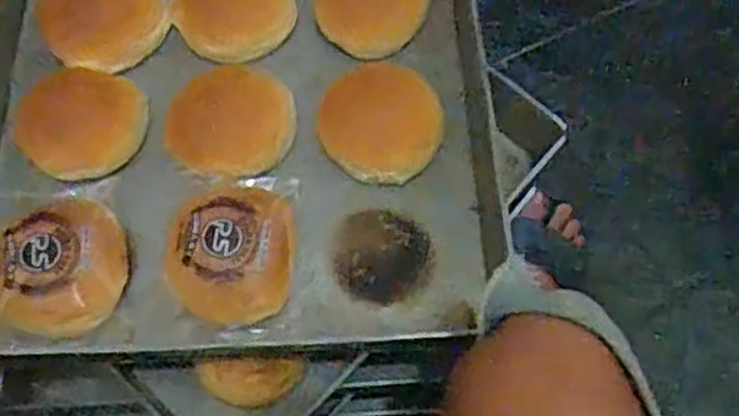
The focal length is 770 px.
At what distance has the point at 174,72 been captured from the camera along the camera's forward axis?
0.677 metres

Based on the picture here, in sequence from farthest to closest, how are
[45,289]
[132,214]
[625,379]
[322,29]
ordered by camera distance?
[322,29]
[132,214]
[45,289]
[625,379]

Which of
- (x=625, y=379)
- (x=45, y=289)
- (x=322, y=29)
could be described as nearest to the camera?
(x=625, y=379)

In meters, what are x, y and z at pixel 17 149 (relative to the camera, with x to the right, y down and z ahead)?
(-0.275, -0.045, 0.601)

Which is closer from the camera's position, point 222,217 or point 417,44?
point 222,217

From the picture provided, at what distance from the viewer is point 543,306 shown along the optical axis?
0.430 meters

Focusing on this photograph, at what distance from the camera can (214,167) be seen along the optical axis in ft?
2.068

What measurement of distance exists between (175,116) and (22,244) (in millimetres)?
152

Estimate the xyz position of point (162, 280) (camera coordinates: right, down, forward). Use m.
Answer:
(-0.153, 0.054, 0.568)

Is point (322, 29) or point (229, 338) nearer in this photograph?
point (229, 338)

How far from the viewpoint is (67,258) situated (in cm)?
55.4

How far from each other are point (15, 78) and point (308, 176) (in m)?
0.280

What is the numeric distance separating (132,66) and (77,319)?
23.1 cm

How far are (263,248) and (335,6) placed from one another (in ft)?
0.825

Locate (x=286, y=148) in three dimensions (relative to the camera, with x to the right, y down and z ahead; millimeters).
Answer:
(-70, -50, 650)

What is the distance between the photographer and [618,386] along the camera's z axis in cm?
39.6

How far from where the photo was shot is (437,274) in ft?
2.026

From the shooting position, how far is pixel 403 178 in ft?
2.052

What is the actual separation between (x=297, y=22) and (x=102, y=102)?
0.187 m

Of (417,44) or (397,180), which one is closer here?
(397,180)

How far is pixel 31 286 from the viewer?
54.9cm

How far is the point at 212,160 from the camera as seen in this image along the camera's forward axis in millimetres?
630

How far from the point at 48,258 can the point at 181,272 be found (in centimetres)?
9.4
